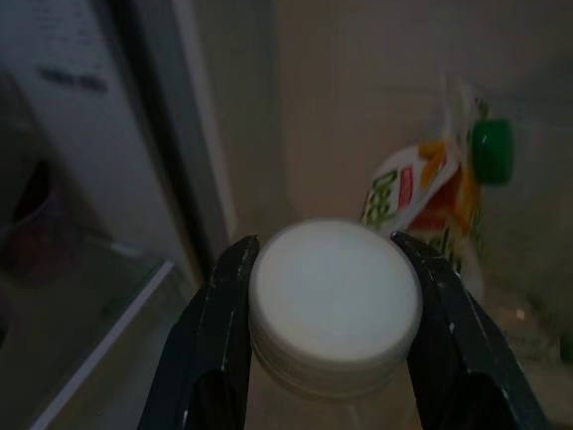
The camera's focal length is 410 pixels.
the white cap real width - 34 millimetres
